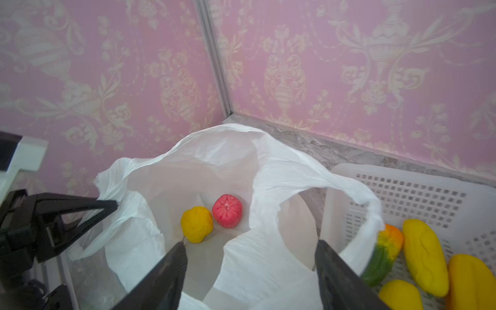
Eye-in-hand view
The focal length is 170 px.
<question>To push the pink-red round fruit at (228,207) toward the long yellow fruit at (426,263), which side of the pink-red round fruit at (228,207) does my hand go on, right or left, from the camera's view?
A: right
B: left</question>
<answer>B</answer>
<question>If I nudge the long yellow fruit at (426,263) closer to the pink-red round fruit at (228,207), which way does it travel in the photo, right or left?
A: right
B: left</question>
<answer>B</answer>
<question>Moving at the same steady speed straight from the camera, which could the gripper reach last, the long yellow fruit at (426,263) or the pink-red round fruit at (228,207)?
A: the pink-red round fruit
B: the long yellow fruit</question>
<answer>A</answer>
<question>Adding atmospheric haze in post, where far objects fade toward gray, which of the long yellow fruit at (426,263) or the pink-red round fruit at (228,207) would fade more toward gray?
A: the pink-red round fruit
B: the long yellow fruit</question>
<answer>A</answer>
